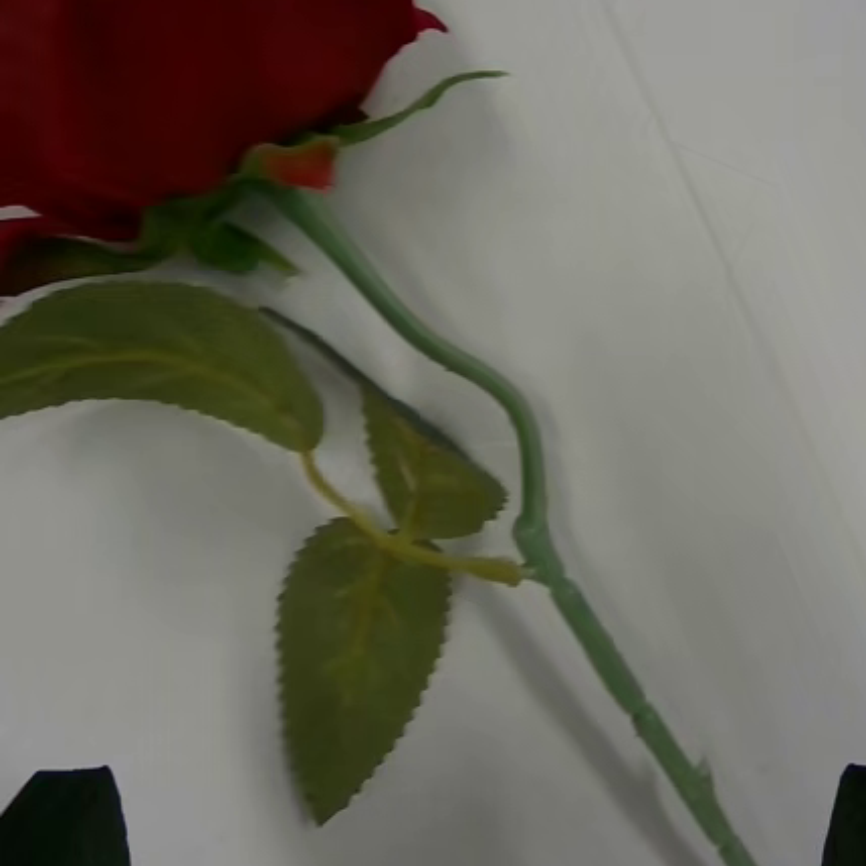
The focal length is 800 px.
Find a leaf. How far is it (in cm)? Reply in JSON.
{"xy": [358, 644], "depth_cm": 15.3}
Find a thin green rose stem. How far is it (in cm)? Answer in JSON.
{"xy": [533, 535], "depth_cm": 16.6}
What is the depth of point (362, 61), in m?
0.112
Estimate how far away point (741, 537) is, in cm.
17.8
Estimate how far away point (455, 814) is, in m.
0.158
